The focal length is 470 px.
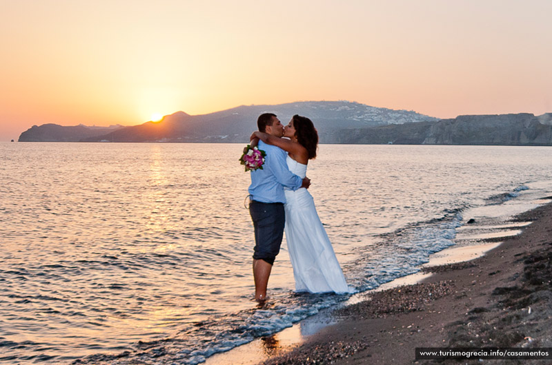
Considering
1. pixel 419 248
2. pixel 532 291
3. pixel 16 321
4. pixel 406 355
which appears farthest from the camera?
pixel 419 248

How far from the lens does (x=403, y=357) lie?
362 cm

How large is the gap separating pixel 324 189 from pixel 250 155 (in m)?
21.7

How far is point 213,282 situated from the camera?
789 centimetres

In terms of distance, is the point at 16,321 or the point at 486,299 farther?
the point at 16,321

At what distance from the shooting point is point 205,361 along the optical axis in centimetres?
460

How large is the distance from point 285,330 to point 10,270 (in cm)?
606

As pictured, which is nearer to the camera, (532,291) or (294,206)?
(532,291)

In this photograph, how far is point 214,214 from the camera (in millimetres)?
16906

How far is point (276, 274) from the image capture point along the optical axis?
8031 millimetres

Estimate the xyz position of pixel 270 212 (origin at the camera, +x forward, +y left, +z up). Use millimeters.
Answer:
(5812, 64, -369)

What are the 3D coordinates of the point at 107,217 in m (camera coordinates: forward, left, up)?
(16.11, 5.72, -1.21)

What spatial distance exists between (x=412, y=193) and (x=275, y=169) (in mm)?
19202

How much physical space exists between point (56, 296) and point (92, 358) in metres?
2.70

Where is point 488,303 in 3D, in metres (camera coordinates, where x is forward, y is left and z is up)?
(4.57, -2.05, -1.17)

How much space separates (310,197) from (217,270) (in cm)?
315

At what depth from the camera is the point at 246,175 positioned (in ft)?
140

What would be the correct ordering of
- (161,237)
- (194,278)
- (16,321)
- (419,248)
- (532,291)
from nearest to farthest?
(532,291)
(16,321)
(194,278)
(419,248)
(161,237)

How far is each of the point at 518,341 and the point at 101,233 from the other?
1183 centimetres

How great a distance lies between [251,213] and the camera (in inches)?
233

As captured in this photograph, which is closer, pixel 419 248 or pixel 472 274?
pixel 472 274

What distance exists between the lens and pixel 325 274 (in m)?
6.41

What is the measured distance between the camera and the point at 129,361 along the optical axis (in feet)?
15.3
